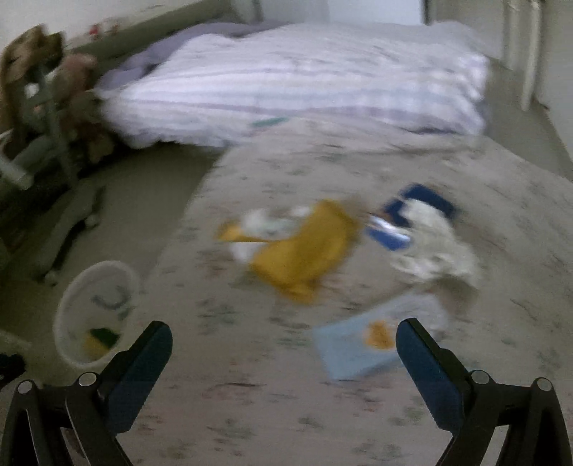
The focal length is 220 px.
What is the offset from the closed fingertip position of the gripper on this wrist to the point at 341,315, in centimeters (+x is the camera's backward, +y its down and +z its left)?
(-8.7, 3.9, -5.4)

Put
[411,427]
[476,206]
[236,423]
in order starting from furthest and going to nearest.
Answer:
1. [476,206]
2. [236,423]
3. [411,427]

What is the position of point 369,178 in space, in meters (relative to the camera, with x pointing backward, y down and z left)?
(-0.310, -0.077, -0.116)

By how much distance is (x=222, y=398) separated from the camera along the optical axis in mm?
190

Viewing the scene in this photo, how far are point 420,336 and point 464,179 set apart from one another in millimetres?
312

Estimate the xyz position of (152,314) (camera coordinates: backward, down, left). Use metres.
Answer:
(-0.265, 0.100, 0.166)

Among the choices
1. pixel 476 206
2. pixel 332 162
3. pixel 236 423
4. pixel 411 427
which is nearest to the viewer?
pixel 411 427

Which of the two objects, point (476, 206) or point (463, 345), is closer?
point (463, 345)

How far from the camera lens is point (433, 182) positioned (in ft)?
0.936

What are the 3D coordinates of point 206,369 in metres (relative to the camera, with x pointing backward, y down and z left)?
(-0.212, 0.135, 0.078)

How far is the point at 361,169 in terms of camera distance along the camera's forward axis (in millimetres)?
326

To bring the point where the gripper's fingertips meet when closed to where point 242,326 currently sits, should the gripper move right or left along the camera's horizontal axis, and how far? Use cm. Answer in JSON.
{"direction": "left", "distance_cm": 4.4}

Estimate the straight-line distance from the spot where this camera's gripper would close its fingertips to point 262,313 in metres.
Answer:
0.126

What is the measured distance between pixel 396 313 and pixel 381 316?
0.014 meters

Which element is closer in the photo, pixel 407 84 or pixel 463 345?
pixel 463 345

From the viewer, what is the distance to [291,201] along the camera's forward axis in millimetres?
311

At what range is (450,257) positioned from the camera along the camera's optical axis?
21.5 cm

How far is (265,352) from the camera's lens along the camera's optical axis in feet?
0.713

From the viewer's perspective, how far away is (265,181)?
1.175 ft

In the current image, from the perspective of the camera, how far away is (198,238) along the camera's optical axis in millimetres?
333

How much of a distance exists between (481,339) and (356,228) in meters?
0.184

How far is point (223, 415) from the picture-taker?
17.9 cm

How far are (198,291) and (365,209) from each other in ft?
0.728

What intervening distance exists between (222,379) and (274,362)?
0.056 metres

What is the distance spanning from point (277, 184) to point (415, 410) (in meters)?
0.319

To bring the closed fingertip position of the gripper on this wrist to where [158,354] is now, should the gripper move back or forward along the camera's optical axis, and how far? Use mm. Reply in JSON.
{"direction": "back", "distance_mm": 45}

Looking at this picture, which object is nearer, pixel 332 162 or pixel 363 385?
pixel 363 385
